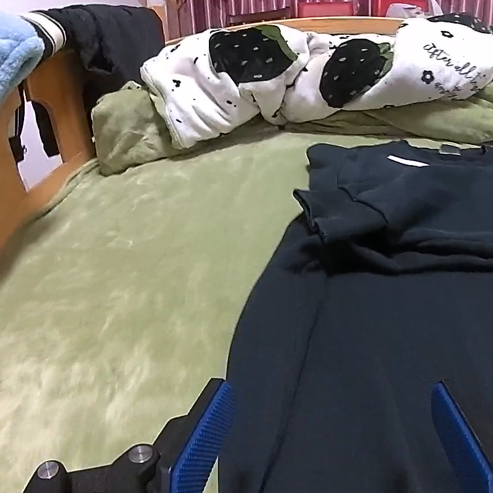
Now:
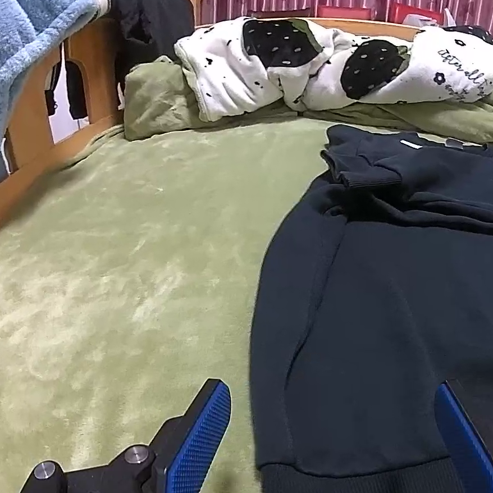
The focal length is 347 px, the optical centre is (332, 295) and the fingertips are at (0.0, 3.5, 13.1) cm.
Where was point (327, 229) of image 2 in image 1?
[303, 293]
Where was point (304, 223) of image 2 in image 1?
[278, 286]
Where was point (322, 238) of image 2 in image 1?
[298, 307]
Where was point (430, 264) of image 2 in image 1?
[422, 330]
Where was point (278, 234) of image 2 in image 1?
[249, 304]
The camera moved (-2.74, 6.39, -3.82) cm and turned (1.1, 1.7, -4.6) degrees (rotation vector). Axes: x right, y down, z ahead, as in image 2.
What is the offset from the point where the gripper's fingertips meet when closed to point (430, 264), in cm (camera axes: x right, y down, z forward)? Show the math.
Same point in image 1: (422, 330)
Lens distortion: small
With the camera's turn undone = (422, 330) rotated by (-1.1, -1.7, 4.6) degrees = (408, 343)
Parallax in y = 343 - 264 = 79 px
Pixels from centre = 343 - 295 = 48 px
Depth = (focal length * move down - pixels from centre * move ahead) / parallax = (347 * 6.39 - 48 * (-3.82)) / 79 = (2217.33 - (-183.36)) / 79 = 2400.69 / 79 = 30.4 cm
Right of the camera: about 8.8 cm
Down from the camera: about -2.9 cm
Offset = (right, down, depth) - fingertips = (8.8, -2.9, 30.4) - (0.0, 3.5, 13.1) = (8.8, -6.4, 17.3) cm
If I closed now, would that point be between the fingertips? no
